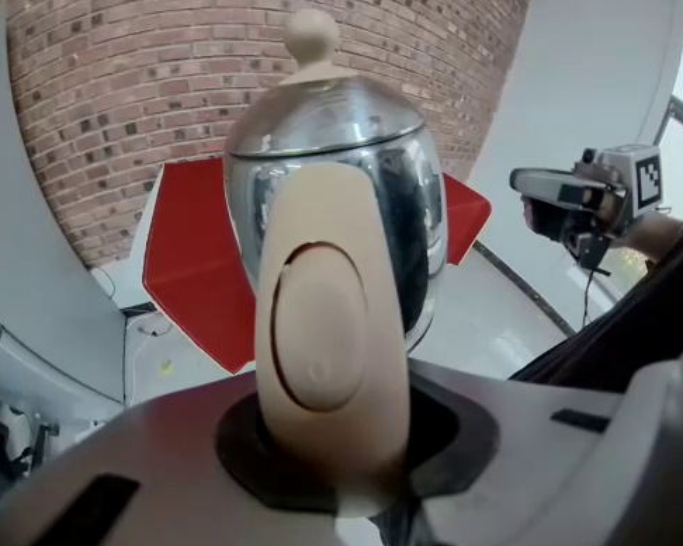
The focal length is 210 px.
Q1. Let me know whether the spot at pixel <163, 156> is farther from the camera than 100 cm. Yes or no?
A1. No.

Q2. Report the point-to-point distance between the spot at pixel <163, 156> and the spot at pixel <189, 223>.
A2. The distance is about 48.0 cm.

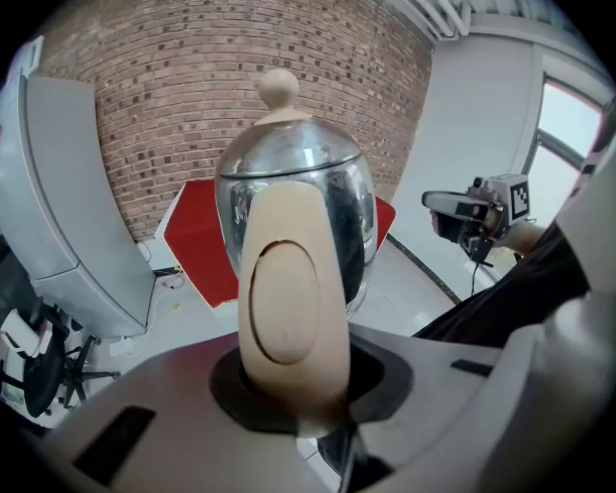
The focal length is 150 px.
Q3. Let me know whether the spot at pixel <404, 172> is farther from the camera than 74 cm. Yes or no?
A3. Yes.

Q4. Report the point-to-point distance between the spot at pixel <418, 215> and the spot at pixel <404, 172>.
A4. The distance is about 52.5 cm.

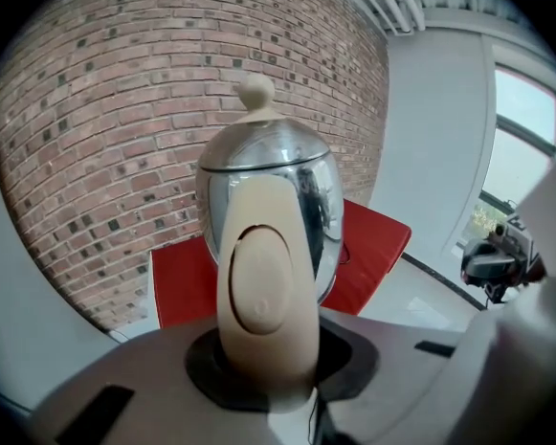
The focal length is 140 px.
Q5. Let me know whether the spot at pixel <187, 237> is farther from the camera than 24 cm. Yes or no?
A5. Yes.

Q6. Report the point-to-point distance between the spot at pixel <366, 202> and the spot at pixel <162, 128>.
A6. The distance is about 193.7 cm.

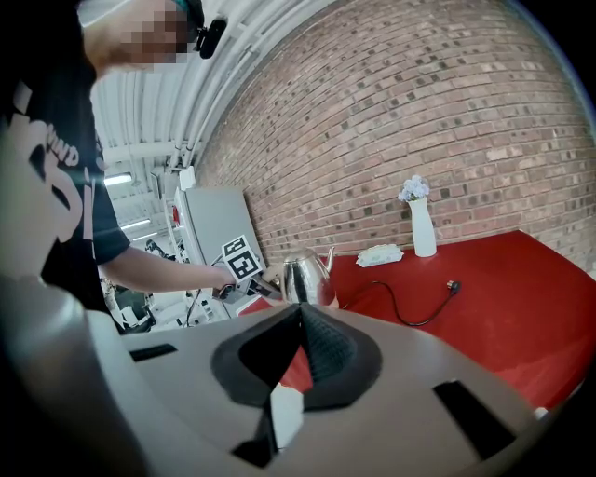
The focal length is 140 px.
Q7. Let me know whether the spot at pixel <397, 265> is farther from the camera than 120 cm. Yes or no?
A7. No.

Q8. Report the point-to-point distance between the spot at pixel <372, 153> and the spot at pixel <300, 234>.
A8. The distance is about 67.9 cm.

